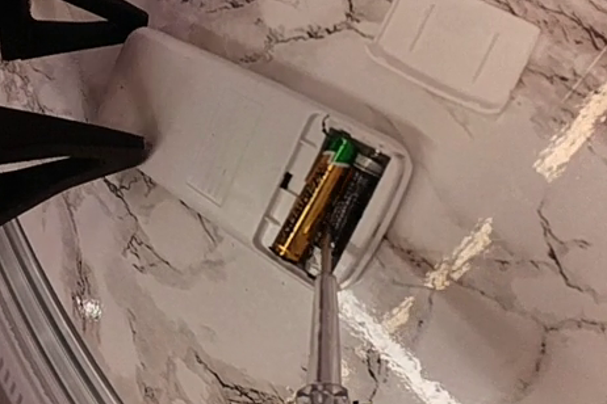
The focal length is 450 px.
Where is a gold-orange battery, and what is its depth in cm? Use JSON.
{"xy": [330, 169], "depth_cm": 13.8}
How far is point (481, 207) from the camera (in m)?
0.13
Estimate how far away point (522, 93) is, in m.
0.13
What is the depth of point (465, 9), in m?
0.13
